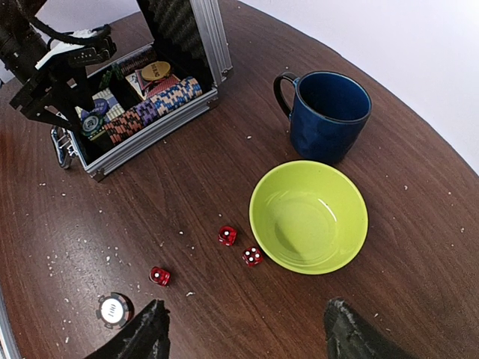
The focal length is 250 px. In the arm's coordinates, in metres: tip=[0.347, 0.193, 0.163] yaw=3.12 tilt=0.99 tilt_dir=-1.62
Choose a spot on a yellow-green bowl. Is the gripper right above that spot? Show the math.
Yellow-green bowl: at (308, 213)
Going straight down, the gripper lands at: (242, 320)
Offset right in the picture ≈ 0.071 m
Offset up in the picture ≈ 0.105 m
Picture right, in the arm's axes = (cos(yaw), sin(yaw)) = (cos(3.12), sin(3.12)) = (-1.000, 0.022)
Picture up, in the arm's axes = (-sin(yaw), cos(yaw)) = (-0.022, -1.000)
Move = offset right × picture right + offset up × picture up = 0.071 × (-1.000, 0.022) + 0.105 × (-0.022, -1.000) = (-0.073, -0.103) m
New position = tip + move = (0.347, 0.193) + (-0.073, -0.103) = (0.274, 0.090) m
Distance to move = √((-0.073)² + (-0.103)²) = 0.126 m
Lined up (within 0.02 m)? 0.126 ≥ 0.02, so no
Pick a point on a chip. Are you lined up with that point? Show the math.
Chip: at (115, 310)
Going straight down, the gripper lands at: (242, 320)
Offset right in the picture ≈ -0.130 m
Offset up in the picture ≈ -0.001 m
Picture right, in the arm's axes = (cos(yaw), sin(yaw)) = (cos(3.12), sin(3.12)) = (-1.000, 0.022)
Picture up, in the arm's axes = (-sin(yaw), cos(yaw)) = (-0.022, -1.000)
Move = offset right × picture right + offset up × picture up = -0.130 × (-1.000, 0.022) + (-0.001) × (-0.022, -1.000) = (0.130, -0.002) m
New position = tip + move = (0.347, 0.193) + (0.130, -0.002) = (0.477, 0.191) m
Distance to move = √(0.130² + (-0.002)²) = 0.130 m
Lined up (within 0.02 m)? 0.130 ≥ 0.02, so no
